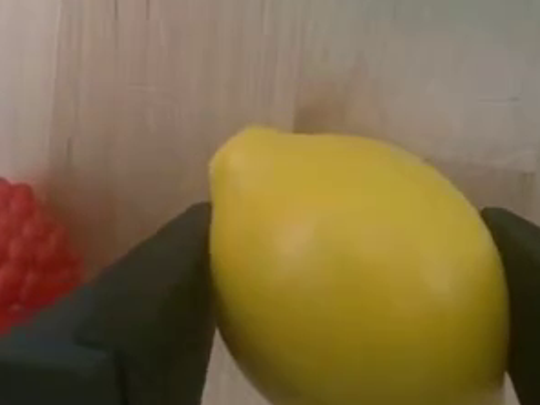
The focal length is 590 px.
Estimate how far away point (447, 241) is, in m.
0.081
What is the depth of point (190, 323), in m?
0.077
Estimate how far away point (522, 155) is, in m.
0.115
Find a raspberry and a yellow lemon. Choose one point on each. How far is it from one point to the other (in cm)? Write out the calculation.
Raspberry: pixel (8, 263), depth ≈ 10.1 cm
Yellow lemon: pixel (358, 263), depth ≈ 7.8 cm
Difference in the image plane ≈ 5.8 cm
Depth difference = 10.1 - 7.8 = 2.3 cm
Straight-line distance = √(difference in the image plane² + depth difference²) = √(5.8² + 2.3²) = 6.2 cm
